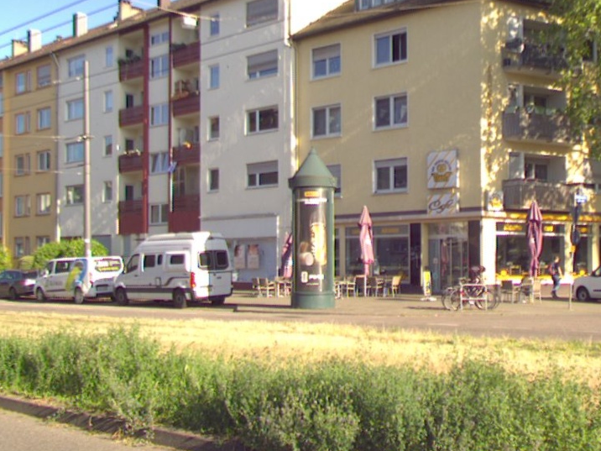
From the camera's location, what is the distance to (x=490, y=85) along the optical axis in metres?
34.6

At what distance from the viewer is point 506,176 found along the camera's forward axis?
34779 millimetres

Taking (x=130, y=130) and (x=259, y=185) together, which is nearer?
(x=259, y=185)

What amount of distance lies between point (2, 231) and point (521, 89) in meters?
41.1

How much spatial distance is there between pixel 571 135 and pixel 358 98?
32.3ft

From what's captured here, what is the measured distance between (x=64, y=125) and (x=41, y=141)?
311cm

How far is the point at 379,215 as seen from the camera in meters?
38.0

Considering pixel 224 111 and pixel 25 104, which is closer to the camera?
pixel 224 111

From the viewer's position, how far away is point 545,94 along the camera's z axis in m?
37.1

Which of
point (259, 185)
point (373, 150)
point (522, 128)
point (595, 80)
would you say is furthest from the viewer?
point (259, 185)

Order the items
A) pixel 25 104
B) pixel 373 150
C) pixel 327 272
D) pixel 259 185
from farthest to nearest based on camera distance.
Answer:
1. pixel 25 104
2. pixel 259 185
3. pixel 373 150
4. pixel 327 272

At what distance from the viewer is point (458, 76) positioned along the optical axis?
3513cm

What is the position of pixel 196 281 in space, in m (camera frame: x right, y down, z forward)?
(-3.81, 2.05, 31.58)

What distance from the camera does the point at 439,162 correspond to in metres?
35.5

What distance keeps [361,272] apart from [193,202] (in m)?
10.9

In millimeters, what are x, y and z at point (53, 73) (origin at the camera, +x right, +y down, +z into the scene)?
(-16563, -9969, 58168)

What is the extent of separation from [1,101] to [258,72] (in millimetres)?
27823

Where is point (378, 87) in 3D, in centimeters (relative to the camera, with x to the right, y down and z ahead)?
(365, -611, 3827)

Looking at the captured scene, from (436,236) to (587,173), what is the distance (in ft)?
24.2

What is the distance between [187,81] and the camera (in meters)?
49.2

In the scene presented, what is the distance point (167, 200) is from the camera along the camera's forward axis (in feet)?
161

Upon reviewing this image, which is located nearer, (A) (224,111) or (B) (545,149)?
(B) (545,149)

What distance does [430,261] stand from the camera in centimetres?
3662
